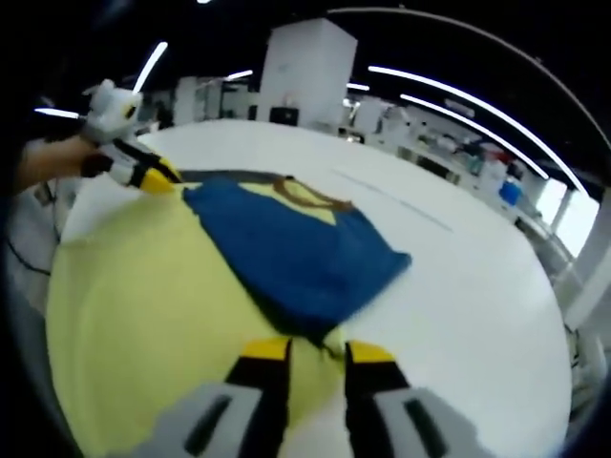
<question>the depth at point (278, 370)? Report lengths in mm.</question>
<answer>73 mm from the camera.</answer>
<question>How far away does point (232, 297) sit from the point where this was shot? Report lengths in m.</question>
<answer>Point (232, 297) sits about 0.145 m away.</answer>
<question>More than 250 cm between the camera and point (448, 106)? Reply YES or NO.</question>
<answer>YES.</answer>
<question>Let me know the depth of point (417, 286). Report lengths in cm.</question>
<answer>Maybe 18.8 cm.</answer>
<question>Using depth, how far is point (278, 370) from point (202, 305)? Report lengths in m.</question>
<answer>Estimated: 0.091 m.</answer>
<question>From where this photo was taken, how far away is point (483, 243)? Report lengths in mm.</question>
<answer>I'd estimate 317 mm.</answer>
